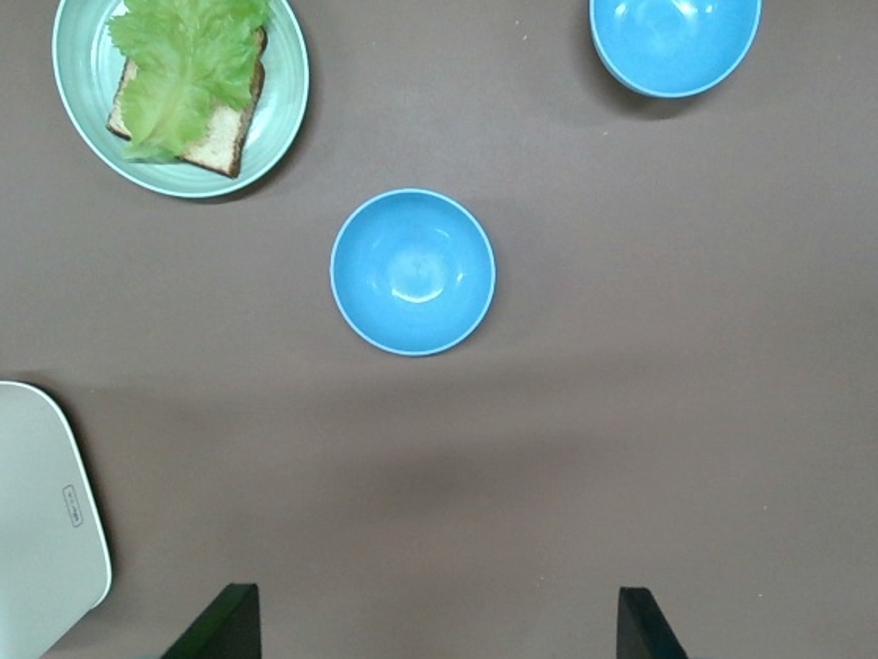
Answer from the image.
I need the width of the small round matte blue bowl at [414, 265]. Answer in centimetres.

13.5 centimetres

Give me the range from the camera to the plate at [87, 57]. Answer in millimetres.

492 millimetres

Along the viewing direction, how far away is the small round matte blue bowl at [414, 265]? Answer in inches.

21.1 inches

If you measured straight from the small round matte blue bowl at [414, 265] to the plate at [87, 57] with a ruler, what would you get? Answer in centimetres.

31.3 centimetres

